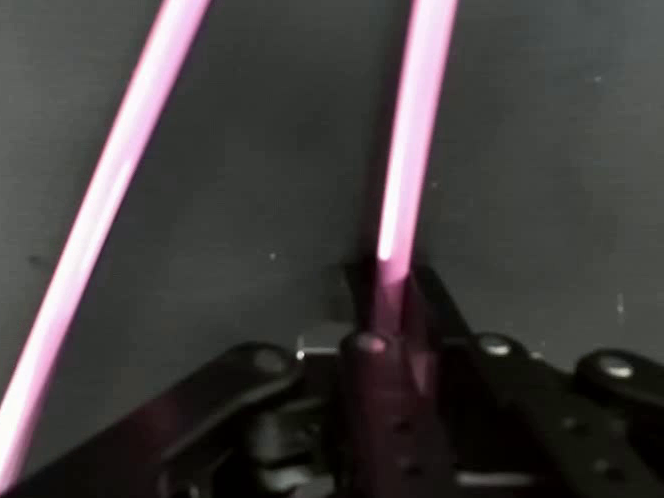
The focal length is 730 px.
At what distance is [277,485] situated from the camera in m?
0.12

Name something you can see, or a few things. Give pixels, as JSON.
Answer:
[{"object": "pink hanger", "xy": [120, 151]}]

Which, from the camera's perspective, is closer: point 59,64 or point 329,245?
point 59,64

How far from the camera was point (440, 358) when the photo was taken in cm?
13.9

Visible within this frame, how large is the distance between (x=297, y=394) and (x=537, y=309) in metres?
0.08

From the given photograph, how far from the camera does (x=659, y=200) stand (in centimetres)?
17.0

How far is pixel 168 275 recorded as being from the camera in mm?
170

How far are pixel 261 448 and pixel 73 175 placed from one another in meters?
0.08

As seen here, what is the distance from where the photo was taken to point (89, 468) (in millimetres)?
93

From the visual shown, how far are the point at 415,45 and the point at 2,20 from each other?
0.277ft

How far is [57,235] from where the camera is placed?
0.16 m

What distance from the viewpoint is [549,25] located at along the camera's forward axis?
5.99 inches

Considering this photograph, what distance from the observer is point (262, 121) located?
0.513 feet

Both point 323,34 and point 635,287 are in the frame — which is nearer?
point 323,34

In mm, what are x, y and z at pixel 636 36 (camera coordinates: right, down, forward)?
(61, -43, 154)

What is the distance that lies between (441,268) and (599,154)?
0.04m

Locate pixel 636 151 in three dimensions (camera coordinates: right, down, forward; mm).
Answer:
(65, -21, 165)
